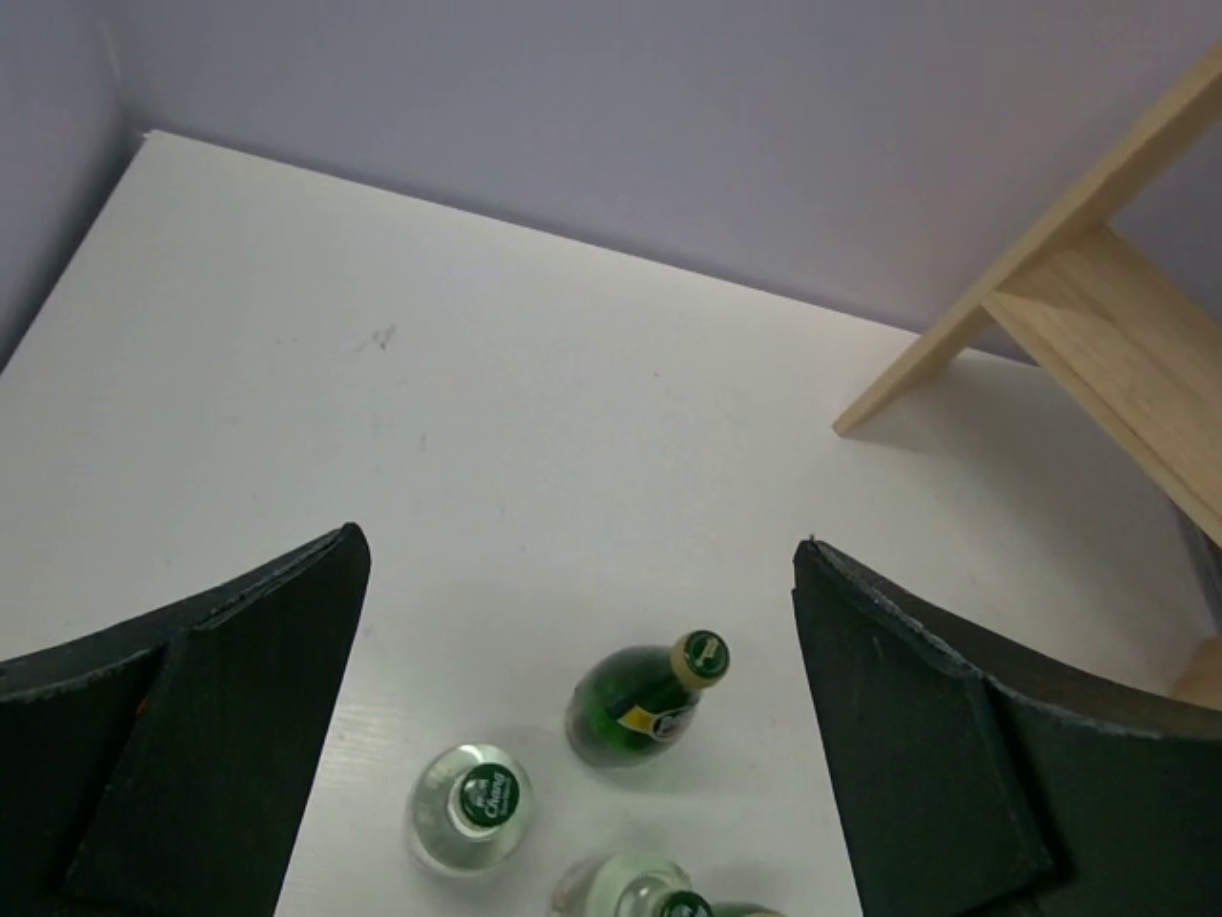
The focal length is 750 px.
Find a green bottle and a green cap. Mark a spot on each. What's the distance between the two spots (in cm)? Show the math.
Green bottle: pixel (634, 705), depth ≈ 42.2 cm
Green cap: pixel (489, 793), depth ≈ 33.3 cm
Difference across the image ≈ 6.9 cm
Depth difference = 42.2 - 33.3 = 8.9 cm
Distance = sqrt(difference across the image^2 + depth difference^2) = sqrt(6.9^2 + 8.9^2) = 11.3 cm
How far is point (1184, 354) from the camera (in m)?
0.581
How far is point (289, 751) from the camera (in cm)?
11.5
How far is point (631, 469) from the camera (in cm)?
64.1
